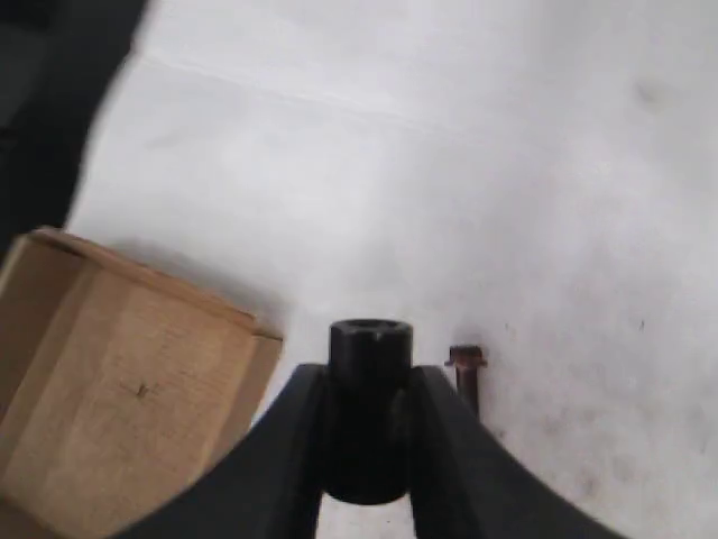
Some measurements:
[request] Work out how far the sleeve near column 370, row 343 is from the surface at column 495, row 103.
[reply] 26.8 centimeters.
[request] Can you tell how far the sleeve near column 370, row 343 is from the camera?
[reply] 10.3 centimeters.
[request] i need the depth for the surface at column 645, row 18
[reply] 32.7 centimeters.
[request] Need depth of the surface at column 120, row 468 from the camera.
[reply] 32.4 centimeters.
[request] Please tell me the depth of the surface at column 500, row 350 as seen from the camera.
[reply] 29.9 centimeters.
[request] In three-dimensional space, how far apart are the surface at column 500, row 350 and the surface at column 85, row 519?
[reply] 25.3 centimeters.
